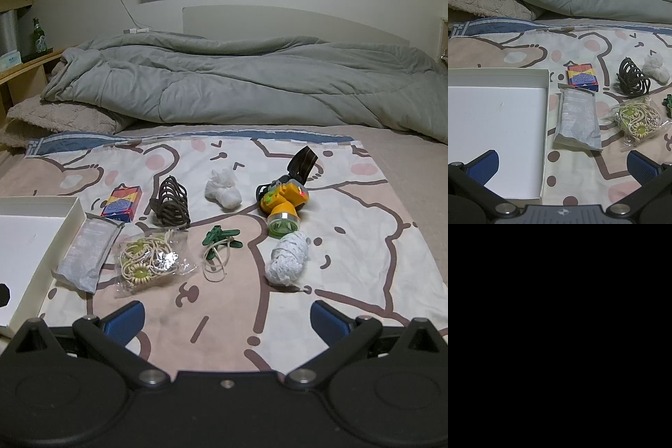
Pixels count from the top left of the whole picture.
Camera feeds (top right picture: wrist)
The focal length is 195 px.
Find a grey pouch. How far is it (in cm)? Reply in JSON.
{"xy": [577, 117], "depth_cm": 33.5}
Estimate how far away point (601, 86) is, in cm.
42.8
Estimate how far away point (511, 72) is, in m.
0.40
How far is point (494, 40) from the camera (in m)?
0.55
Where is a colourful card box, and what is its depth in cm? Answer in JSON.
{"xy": [582, 77], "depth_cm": 42.8}
